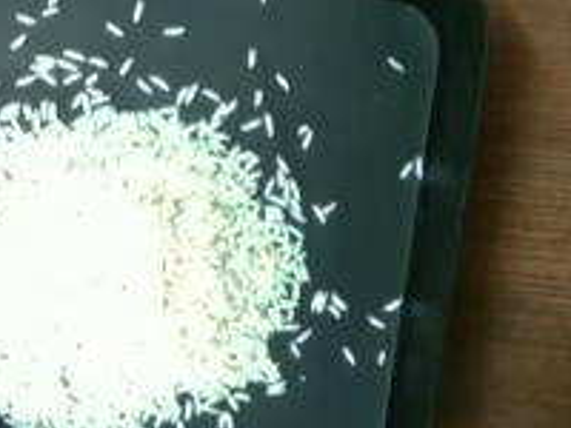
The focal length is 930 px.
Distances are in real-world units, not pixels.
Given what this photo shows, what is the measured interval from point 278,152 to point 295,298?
46 mm

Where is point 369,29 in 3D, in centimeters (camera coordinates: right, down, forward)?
(2.7, -5.7, 29.1)

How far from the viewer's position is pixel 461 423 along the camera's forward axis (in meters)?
0.30

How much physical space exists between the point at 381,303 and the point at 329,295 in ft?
0.05

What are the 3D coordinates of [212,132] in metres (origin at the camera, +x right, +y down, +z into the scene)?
(-0.021, -0.025, 0.297)

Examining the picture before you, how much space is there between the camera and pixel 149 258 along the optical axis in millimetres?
301

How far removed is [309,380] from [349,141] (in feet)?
0.25

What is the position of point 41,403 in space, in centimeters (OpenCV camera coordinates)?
(-7.3, 5.9, 30.8)

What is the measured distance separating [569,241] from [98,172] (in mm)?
149

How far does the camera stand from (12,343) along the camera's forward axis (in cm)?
30.7

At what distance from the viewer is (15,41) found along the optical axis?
29.9cm

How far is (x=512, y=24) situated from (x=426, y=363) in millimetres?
111

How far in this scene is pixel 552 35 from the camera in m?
0.29

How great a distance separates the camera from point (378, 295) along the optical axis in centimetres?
29.7

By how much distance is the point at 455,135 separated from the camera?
0.29 m

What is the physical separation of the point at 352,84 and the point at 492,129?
47 mm

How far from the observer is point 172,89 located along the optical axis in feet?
0.97

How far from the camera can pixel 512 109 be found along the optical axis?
0.29 metres
